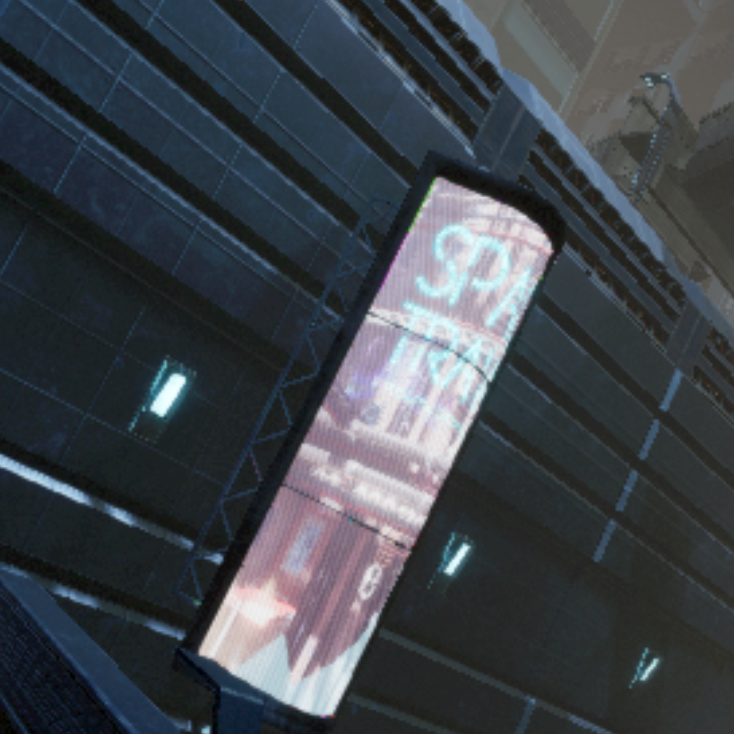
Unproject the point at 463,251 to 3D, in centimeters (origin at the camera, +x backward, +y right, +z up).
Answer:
(-1157, 118, 150)

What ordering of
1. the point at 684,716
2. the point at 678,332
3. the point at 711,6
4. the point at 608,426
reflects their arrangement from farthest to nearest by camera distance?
the point at 711,6, the point at 684,716, the point at 678,332, the point at 608,426

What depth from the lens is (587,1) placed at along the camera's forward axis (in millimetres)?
38867

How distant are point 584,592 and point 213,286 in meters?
9.18

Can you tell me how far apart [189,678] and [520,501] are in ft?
18.8

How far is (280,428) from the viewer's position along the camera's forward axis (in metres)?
10.3

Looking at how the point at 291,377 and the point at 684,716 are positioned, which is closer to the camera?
the point at 291,377

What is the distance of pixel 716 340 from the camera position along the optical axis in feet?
56.1

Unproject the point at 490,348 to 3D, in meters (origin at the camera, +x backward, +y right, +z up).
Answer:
(-12.35, 1.62, 0.25)

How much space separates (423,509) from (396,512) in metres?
0.50

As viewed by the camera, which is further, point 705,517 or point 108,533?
point 705,517

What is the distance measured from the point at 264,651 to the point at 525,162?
25.0ft

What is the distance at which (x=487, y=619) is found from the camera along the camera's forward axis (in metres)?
13.5

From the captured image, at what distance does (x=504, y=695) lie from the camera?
45.0ft

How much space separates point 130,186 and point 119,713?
4.96 meters

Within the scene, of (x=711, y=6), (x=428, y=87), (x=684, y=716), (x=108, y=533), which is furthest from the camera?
(x=711, y=6)

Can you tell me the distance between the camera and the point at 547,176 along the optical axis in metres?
13.5

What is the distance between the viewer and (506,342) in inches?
464

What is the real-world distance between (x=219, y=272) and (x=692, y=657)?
13.5 m

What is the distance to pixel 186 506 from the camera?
958cm

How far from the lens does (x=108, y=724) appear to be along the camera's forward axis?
5.72 m

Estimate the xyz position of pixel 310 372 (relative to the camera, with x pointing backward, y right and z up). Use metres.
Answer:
(-10.23, -0.73, -0.07)

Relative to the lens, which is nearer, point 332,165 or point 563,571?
point 332,165
